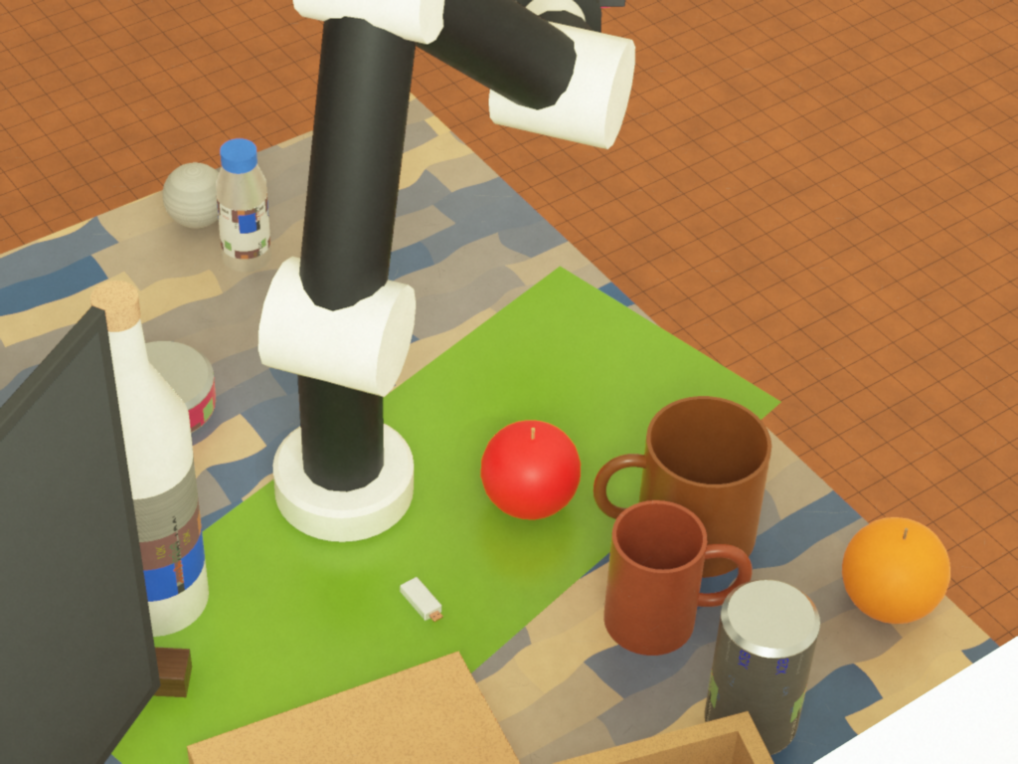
- I'm trying to figure out how much farther back the bottle @ (243, 208) is than the mug @ (657, 596). Any idea?
- about 0.27m
- What is the direct line distance between the point at (868, 513) and the ball @ (192, 195)?
- about 1.22m
- how far between the bottle @ (243, 208) and the mug @ (657, 596)
- about 0.52m
- The ball @ (192, 195) is less than 1m from camera, true? True or false?
- false
- distance from camera to the can @ (763, 659)?
- about 1.36m
- Next, the distance between the point at (852, 543) and the can @ (763, 659).
- about 0.19m
- What's the depth of the point at (868, 513) in this frame?
- about 2.69m
